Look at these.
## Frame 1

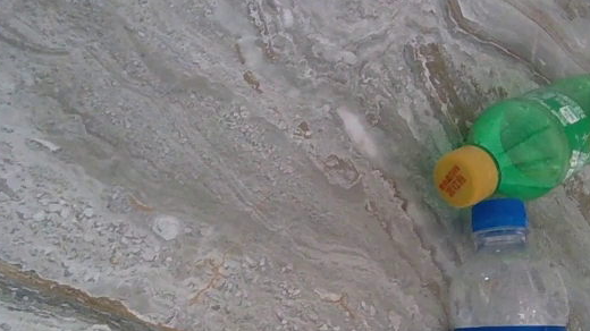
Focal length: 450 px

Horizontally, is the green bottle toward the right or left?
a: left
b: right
b
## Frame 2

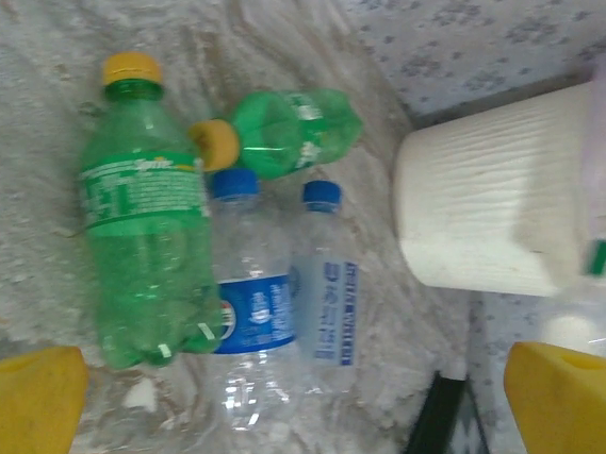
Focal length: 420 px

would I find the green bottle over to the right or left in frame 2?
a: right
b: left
b
